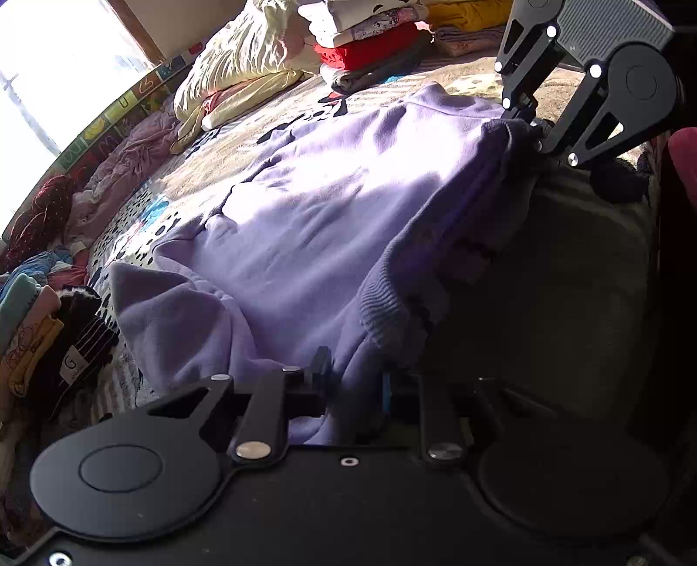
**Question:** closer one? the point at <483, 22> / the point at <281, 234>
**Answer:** The point at <281, 234>

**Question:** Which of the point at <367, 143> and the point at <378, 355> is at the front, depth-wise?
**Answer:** The point at <378, 355>

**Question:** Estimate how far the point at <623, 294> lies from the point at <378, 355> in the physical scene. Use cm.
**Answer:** 16 cm

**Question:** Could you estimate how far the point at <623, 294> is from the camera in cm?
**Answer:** 15 cm

